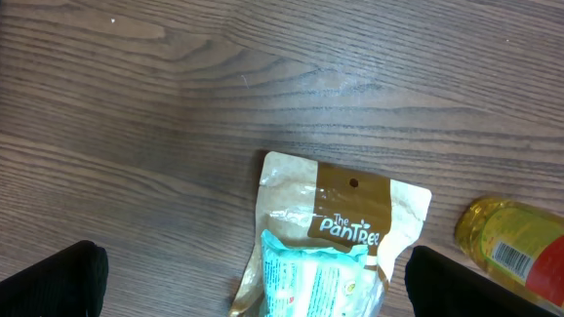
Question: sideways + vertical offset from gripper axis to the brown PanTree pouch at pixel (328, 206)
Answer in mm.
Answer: 59 mm right, 75 mm down.

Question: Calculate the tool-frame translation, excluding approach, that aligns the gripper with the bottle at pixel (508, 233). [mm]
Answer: 190 mm right, 87 mm down.

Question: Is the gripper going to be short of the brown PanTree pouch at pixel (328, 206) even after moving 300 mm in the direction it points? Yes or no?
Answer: No.

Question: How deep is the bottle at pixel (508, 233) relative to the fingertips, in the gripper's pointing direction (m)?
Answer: 0.110 m.

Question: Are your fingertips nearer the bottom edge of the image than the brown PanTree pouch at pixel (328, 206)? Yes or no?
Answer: Yes.

